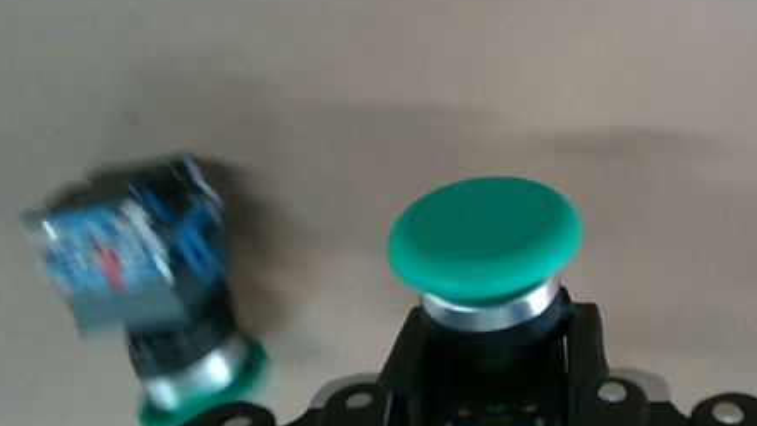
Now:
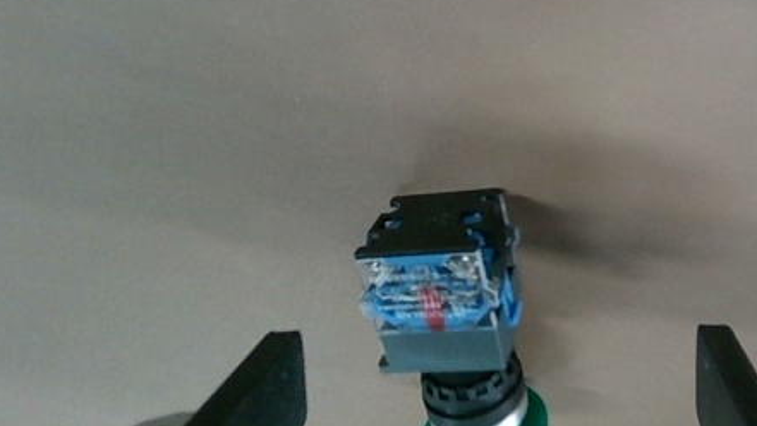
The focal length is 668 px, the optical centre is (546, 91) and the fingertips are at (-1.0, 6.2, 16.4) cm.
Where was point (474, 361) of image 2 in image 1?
[157, 314]
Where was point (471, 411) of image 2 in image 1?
[171, 363]
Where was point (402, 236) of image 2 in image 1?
[75, 199]
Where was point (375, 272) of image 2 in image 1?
[42, 235]
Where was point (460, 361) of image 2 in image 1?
[145, 315]
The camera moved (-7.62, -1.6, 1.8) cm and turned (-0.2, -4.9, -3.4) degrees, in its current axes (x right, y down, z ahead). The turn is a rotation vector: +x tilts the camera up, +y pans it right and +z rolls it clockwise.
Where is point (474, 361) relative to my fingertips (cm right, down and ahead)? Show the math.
Same point in image 1: (157, 314)
Lens distortion: small
Corrected for the turn = (157, 314) rotated by (0.2, 4.9, 3.4) degrees = (219, 281)
Parallax in x = 219 − 474 = -255 px
Pixels from centre = 219 − 546 = -327 px
Depth = (focal length × move right − pixels from centre × move ahead) / parallax = (668 × (-7.62) − (-327) × 1.8) / (-255) = (-5090.16 − (-588.6)) / (-255) = -4501.56 / (-255) = 17.7 cm
Right of the camera = (x − centre x) × depth / focal length = (474 − 546) × 17.7 / 668 = -1.9 cm
Down from the camera = (y − centre y) × depth / focal length = (361 − 91) × 17.7 / 668 = 7.2 cm
From the fingertips = (right, down, depth) − fingertips = (-1.9, 7.2, 17.7) − (-1.0, 6.2, 16.4) = (-0.9, 1.0, 1.3) cm
Between the fingers? maybe
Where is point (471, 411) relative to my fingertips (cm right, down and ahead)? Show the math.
Same point in image 1: (171, 363)
Lens distortion: small
Corrected for the turn = (171, 363) rotated by (0.2, 4.9, 3.4) degrees = (229, 329)
Parallax in x = 229 − 471 = -242 px
Pixels from centre = 229 − 546 = -317 px
Depth = (focal length × move right − pixels from centre × move ahead) / parallax = (668 × (-7.62) − (-317) × 1.8) / (-242) = (-5090.16 − (-570.6)) / (-242) = -4519.56 / (-242) = 18.7 cm
Right of the camera = (x − centre x) × depth / focal length = (471 − 546) × 18.7 / 668 = -2.1 cm
Down from the camera = (y − centre y) × depth / focal length = (411 − 91) × 18.7 / 668 = 9.0 cm
From the fingertips = (right, down, depth) − fingertips = (-2.1, 9.0, 18.7) − (-1.0, 6.2, 16.4) = (-1.1, 2.8, 2.3) cm
Between the fingers? no
